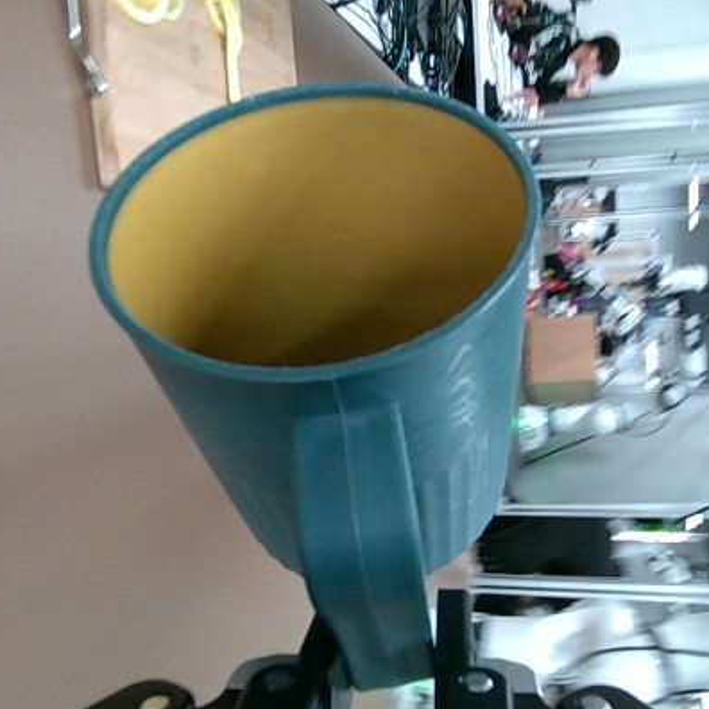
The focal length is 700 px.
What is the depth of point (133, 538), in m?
0.515
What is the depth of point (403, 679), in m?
0.133
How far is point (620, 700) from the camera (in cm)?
11.1
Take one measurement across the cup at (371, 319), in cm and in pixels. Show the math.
Real size: about 10.5 cm
Edge pixels: (231, 103), (495, 510)
Size in pixels = sqrt((495 - 231)^2 + (510 - 103)^2) = 485 px
